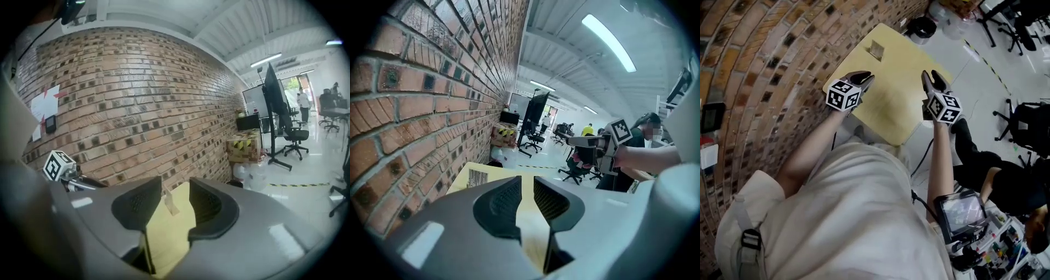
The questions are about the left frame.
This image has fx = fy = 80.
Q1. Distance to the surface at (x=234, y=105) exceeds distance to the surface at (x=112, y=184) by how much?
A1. Around 1.036 m.

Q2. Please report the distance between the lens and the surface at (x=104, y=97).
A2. Around 0.384 m.

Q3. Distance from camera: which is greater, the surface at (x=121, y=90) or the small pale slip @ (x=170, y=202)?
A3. The surface at (x=121, y=90).

